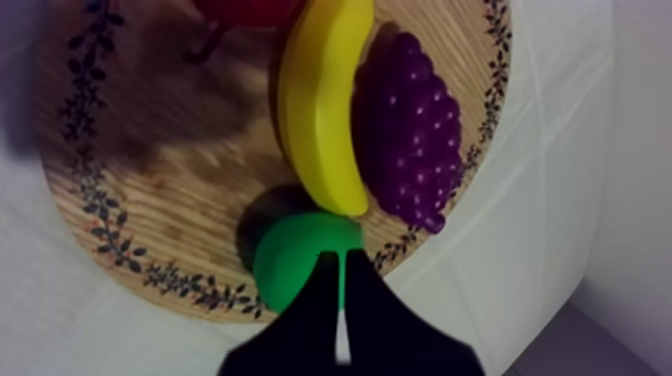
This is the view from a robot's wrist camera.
Which one's further back, the yellow banana or the point at (99, 21)? Reply in plain English. The yellow banana, it's more distant.
Give a pixel on a round wooden board, and its distance along the optical axis in mm. (151, 170), 195 mm
What's the z-distance of the purple grapes from the camera? Answer in mm. Reply in plain English. 227 mm.
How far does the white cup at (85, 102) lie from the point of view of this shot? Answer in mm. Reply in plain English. I can't tell, because I don't see any white cup.
What distance is the point at (553, 101) from the camera at? Answer in mm. Reply in plain English. The camera is 407 mm from the point at (553, 101).
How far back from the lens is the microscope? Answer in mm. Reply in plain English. I don't see the microscope anywhere in the frame.
Distance from camera to the point at (176, 120): does it exceed 300 mm? Return a boolean. False
